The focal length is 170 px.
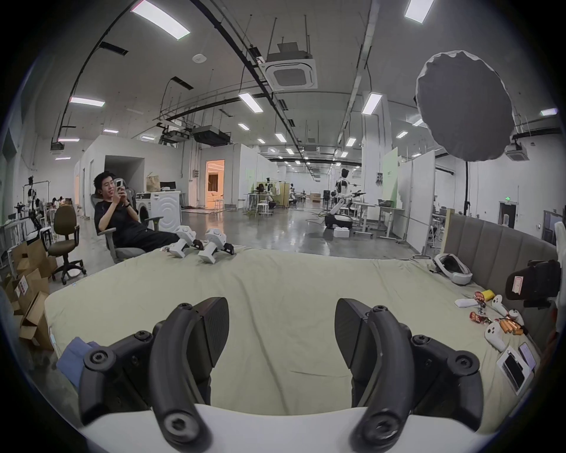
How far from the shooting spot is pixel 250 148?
7.203 meters

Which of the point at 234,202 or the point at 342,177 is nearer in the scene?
the point at 342,177

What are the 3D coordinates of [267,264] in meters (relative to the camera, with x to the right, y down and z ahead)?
(-0.081, 0.194, 0.850)

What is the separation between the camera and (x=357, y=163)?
641.2 centimetres

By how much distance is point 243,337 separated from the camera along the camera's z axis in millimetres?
365

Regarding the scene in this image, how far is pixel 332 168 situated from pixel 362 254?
5.274 meters

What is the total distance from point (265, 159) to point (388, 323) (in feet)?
26.814

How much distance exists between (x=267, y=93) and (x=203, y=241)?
455.2 cm

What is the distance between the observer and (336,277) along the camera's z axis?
734 millimetres

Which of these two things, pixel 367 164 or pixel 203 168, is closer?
pixel 367 164

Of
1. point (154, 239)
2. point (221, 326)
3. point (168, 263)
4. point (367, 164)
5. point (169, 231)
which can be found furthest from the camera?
point (367, 164)

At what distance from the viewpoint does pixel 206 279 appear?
0.643 m

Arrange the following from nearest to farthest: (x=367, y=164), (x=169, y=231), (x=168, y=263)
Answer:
(x=168, y=263)
(x=169, y=231)
(x=367, y=164)

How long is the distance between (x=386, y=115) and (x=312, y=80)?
4.100m

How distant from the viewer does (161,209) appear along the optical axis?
204.8 cm

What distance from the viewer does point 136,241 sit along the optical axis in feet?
3.086

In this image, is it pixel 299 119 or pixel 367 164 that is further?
pixel 299 119

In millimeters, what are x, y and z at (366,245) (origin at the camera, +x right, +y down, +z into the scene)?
(1598, 350, 2948)

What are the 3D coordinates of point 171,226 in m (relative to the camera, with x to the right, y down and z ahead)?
(-1.762, -0.010, 2.266)

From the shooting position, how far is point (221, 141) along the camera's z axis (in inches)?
255.85

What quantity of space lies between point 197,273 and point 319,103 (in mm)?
7319

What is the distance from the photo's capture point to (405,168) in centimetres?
300.9

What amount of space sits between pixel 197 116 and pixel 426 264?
8.400 m
